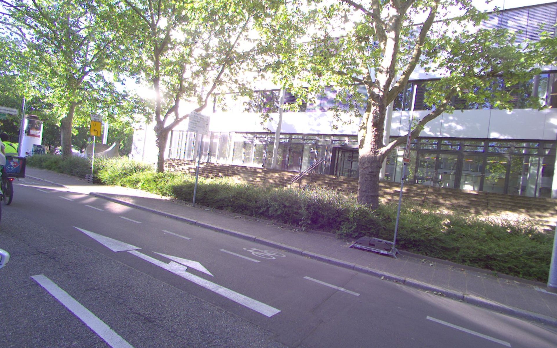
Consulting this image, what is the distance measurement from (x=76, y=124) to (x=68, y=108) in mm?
5957

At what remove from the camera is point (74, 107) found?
1953 cm

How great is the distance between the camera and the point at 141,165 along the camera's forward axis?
16.0 m

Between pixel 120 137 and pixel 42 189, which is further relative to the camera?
pixel 120 137

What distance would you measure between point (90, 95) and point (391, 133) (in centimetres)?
2292

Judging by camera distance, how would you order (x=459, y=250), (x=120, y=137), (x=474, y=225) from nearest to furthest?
(x=459, y=250) < (x=474, y=225) < (x=120, y=137)

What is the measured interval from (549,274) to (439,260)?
2019 millimetres

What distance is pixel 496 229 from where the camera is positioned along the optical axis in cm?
747

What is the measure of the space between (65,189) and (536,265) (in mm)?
16497

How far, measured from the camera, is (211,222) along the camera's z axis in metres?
8.80

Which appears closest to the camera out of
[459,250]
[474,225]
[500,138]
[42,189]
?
[459,250]

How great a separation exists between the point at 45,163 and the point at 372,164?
2167 cm

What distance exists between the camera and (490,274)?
6.36 metres

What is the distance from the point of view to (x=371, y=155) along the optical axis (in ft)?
28.2

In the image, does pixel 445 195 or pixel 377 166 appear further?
pixel 445 195

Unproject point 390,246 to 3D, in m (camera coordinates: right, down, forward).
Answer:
(2.84, 1.76, 7.22)

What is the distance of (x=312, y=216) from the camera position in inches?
345

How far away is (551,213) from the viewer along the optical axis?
11.7 metres

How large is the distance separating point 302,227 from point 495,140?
49.6 feet

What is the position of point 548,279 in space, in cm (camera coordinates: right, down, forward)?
(564, 211, 594)

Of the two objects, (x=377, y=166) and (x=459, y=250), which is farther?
(x=377, y=166)

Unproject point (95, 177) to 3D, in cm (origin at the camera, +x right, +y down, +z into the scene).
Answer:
(-956, 17, 1513)

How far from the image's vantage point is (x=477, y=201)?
13.0 metres
